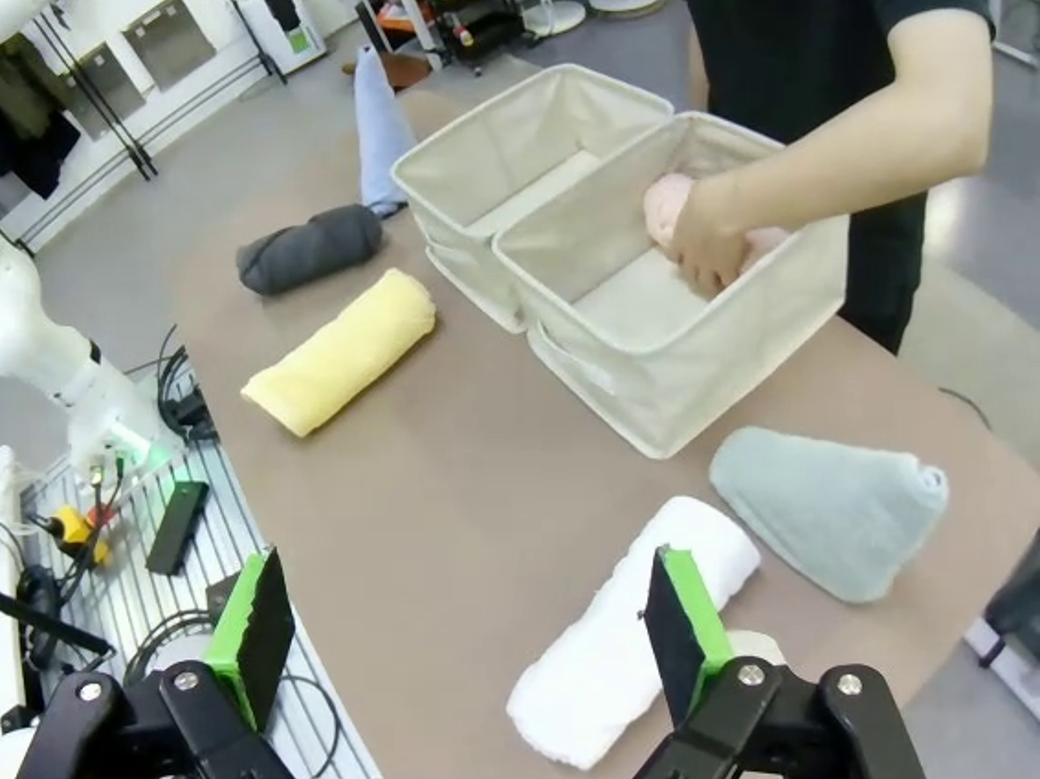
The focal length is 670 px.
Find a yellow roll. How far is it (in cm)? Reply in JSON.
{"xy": [316, 380], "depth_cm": 70.1}
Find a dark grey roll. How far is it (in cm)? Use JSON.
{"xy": [336, 241], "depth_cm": 86.0}
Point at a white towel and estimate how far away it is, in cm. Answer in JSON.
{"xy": [593, 682], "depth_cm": 41.5}
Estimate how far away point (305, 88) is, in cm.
363.4
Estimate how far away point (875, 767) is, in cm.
6.4
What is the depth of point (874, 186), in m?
0.41
